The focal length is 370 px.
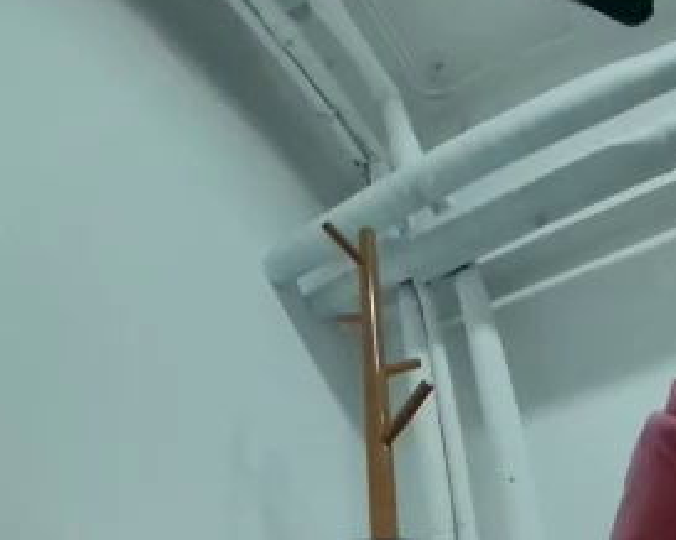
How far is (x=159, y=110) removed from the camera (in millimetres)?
1071

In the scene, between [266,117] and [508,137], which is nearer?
[508,137]

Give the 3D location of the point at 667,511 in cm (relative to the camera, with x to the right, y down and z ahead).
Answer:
(15.5, 10.6, 11.1)

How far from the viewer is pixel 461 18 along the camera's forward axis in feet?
5.54

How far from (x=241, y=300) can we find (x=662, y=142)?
3.932 ft

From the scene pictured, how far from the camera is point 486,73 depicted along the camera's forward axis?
1.78 metres

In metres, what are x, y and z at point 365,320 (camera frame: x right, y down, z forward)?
(0.041, 0.077, 0.571)

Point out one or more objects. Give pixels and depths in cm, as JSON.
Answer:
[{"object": "pole", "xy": [377, 424], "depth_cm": 43.5}]

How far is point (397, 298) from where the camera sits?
1267mm

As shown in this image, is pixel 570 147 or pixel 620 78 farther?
pixel 570 147

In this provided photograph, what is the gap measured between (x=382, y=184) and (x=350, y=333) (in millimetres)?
643

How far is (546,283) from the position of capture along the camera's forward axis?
112.9cm

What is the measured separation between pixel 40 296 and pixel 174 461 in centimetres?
37.5

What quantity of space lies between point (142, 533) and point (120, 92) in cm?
105.7

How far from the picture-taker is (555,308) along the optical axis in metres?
1.06

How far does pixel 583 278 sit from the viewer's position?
105.6 cm

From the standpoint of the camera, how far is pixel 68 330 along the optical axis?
57.2 centimetres

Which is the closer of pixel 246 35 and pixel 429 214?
pixel 429 214
